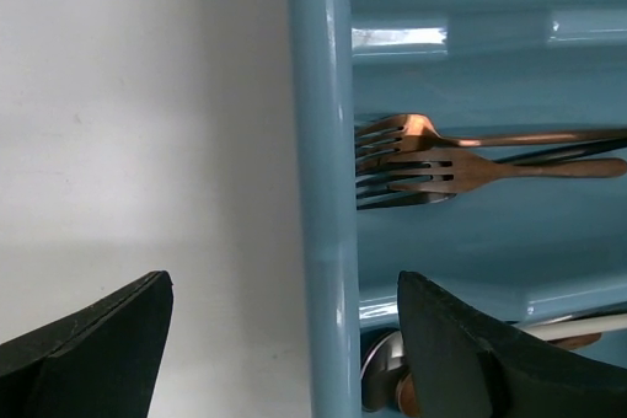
- Please estimate how far the white stick lies ahead of the gripper tips along its pointing axis. Use cm. Just the number.
= 7.0
- How far left/right must the TCP travel to sit in line with the white stick, in cm?
= right: 21.0
